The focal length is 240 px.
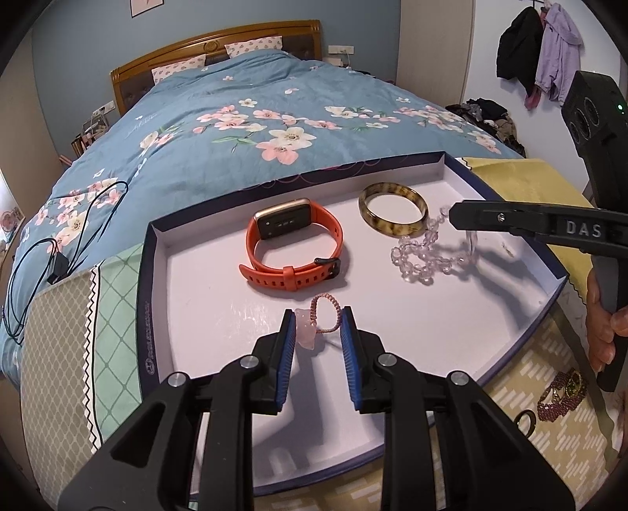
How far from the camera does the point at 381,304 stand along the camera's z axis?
0.478 feet

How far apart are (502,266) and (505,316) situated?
0.05 meters

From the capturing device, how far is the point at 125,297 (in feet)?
0.48

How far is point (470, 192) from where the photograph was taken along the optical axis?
0.687ft

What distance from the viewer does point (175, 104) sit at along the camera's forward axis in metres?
0.68

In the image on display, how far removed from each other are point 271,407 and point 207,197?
0.33 m

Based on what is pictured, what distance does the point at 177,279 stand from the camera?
0.519ft

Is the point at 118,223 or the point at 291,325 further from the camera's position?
the point at 118,223

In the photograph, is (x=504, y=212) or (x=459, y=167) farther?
(x=459, y=167)

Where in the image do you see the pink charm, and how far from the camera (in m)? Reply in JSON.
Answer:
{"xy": [307, 330], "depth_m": 0.132}

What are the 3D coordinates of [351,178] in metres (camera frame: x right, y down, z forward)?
(0.030, -0.065, 0.204)

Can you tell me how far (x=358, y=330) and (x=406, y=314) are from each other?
0.06 m

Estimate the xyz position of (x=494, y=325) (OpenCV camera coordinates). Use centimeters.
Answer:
(12.5, 5.0, 13.0)

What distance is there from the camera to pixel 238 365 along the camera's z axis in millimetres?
75

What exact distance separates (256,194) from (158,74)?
1.98m

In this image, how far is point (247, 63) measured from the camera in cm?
122.2

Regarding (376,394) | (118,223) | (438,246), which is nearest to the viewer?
(376,394)

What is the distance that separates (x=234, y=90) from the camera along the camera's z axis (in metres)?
0.81

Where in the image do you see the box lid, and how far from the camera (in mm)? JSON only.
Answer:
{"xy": [157, 251], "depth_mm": 157}
